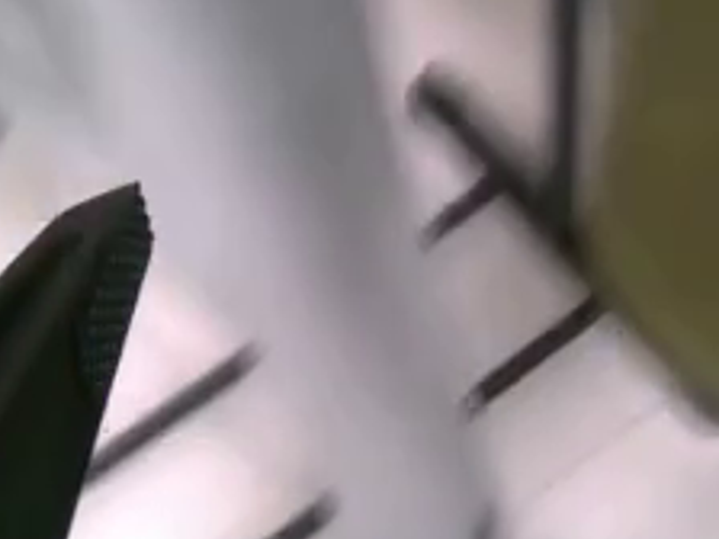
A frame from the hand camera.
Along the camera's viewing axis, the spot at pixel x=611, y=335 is 83.0 cm out.
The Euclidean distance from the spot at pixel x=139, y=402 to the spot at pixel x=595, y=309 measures 38.0 cm.
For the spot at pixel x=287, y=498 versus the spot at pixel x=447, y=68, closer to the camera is the spot at pixel x=287, y=498.
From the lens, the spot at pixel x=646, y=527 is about 76.6 cm away.
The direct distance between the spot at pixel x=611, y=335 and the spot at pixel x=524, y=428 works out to 10.4 cm.
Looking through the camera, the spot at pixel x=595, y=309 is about 84.4 cm away.
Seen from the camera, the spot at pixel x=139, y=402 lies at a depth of 88.0 cm.
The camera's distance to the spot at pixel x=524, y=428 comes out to 81.2 cm.
